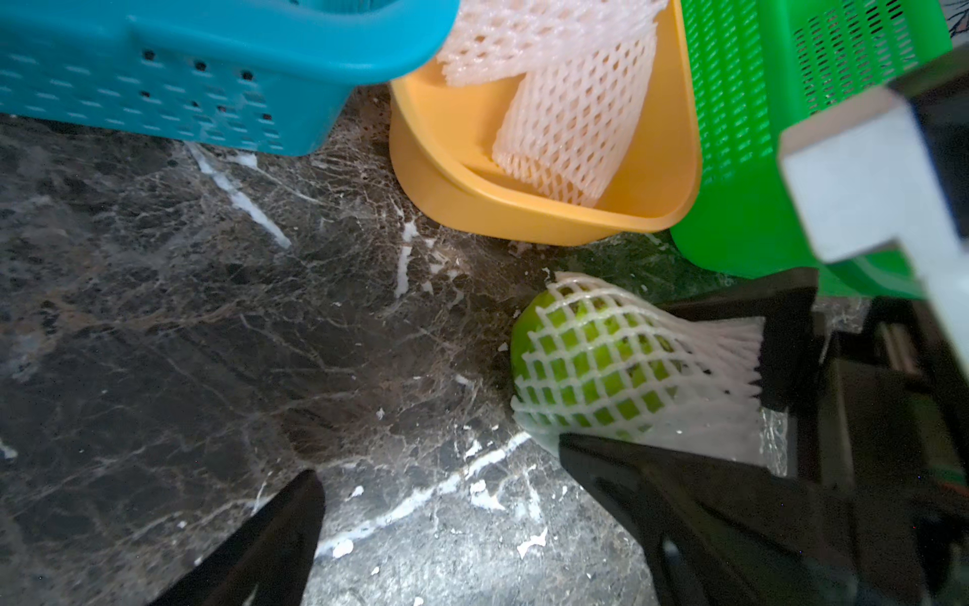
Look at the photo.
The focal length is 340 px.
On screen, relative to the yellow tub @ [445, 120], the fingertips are lower.
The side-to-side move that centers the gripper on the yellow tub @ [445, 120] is 1.7 centimetres left.
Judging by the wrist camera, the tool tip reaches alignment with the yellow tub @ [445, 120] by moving up.
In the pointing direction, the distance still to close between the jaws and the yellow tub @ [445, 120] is 15.4 centimetres.
